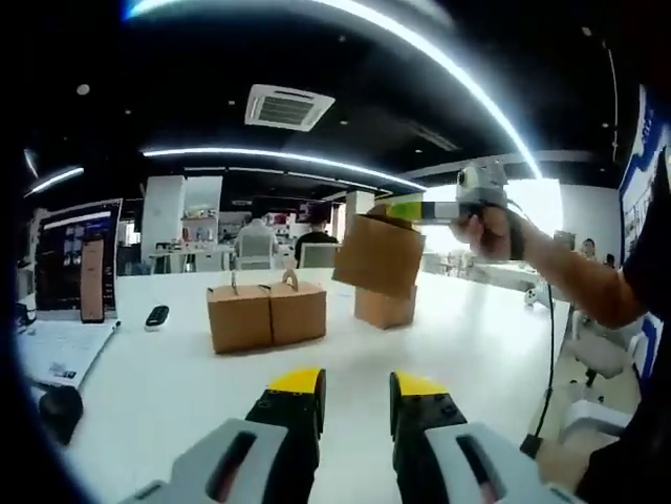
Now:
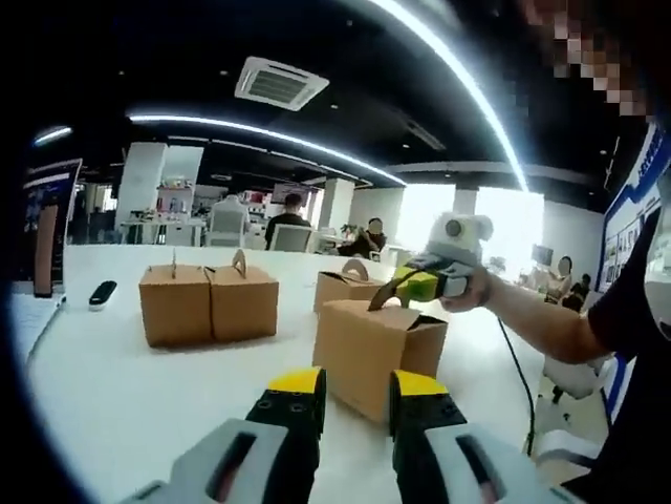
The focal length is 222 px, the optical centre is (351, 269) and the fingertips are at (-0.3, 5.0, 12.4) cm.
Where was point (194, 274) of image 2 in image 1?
[253, 291]
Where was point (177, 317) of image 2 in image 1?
[242, 327]
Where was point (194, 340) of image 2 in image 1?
[255, 345]
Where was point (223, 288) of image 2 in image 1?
[281, 299]
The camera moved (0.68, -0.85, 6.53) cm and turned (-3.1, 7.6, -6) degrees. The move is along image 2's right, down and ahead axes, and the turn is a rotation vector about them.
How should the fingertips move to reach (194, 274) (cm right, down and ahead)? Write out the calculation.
Same point in image 1: (253, 291)
Lens distortion: too large to triangulate
Depth by eye: about 23.4 cm
Right of the camera: about -20.3 cm
Down from the camera: about 0.6 cm
From the fingertips = (right, down, depth) - fingertips = (-20.3, 0.6, 23.4) - (-0.3, 5.0, 12.4) = (-20.0, -4.4, 11.0) cm
Between the fingers? no
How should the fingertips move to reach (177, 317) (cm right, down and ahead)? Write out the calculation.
Same point in image 1: (242, 327)
Lens distortion: too large to triangulate
Depth by eye: about 20.4 cm
Right of the camera: about -21.2 cm
Down from the camera: about 5.8 cm
From the fingertips = (right, down, depth) - fingertips = (-21.2, 5.8, 20.4) - (-0.3, 5.0, 12.4) = (-20.9, 0.8, 8.0) cm
Between the fingers? no
